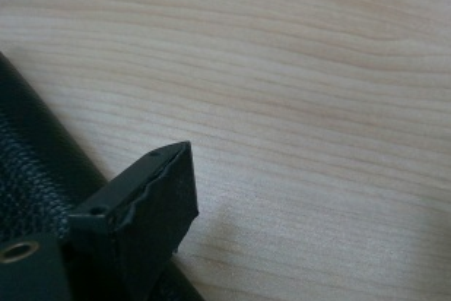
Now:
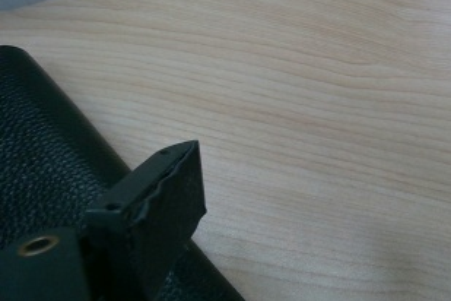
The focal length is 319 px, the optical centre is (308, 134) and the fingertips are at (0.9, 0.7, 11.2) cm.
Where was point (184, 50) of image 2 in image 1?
[174, 28]
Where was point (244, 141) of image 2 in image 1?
[247, 139]
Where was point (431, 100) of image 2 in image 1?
out of view
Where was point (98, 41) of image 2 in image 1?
[73, 20]
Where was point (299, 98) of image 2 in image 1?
[314, 84]
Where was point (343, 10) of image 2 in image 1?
out of view
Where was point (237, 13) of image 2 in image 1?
out of view
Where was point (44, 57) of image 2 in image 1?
[9, 41]
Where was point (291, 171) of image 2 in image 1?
[304, 177]
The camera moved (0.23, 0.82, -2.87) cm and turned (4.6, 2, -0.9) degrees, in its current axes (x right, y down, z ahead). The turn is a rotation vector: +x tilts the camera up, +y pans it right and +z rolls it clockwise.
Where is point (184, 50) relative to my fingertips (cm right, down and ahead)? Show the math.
In image 1: (174, 28)
Lens distortion: small
Without the rotation = (174, 28) rotated by (-4.6, -2, 0.9) degrees = (166, 52)
Parallax in x = 166 - 184 = -18 px
Pixels from centre = 166 - 308 = -142 px
Depth = (focal length × move right - pixels from centre × move ahead) / parallax = (319 × 0.23 - (-142) × (-2.87)) / (-18) = (73.37 - 407.54) / (-18) = -334.17 / (-18) = 18.6 cm
Right of the camera = (x - centre x) × depth / focal length = (184 - 308) × 18.6 / 319 = -7.2 cm
Down from the camera = (y - centre y) × depth / focal length = (50 - 134) × 18.6 / 319 = -4.9 cm
Offset = (right, down, depth) - fingertips = (-7.2, -4.9, 18.6) - (0.9, 0.7, 11.2) = (-8.1, -5.6, 7.4) cm
Would the fingertips close on that exact spot? no
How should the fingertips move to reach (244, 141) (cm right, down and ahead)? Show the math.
In image 1: (247, 139)
Lens distortion: small
Without the rotation = (247, 139) rotated by (-4.6, -2, 0.9) degrees = (235, 164)
Parallax in y = 164 - 141 = 23 px
Pixels from centre = 164 - 134 = 30 px
Depth = (focal length × move down - pixels from centre × move ahead) / parallax = (319 × 0.82 - 30 × (-2.87)) / 23 = (261.58 - (-86.1)) / 23 = 347.68 / 23 = 15.1 cm
Right of the camera = (x - centre x) × depth / focal length = (244 - 308) × 15.1 / 319 = -3.0 cm
Down from the camera = (y - centre y) × depth / focal length = (141 - 134) × 15.1 / 319 = 0.3 cm
Offset = (right, down, depth) - fingertips = (-3.0, 0.3, 15.1) - (0.9, 0.7, 11.2) = (-3.9, -0.4, 3.9) cm
Would the fingertips close on that exact spot? no
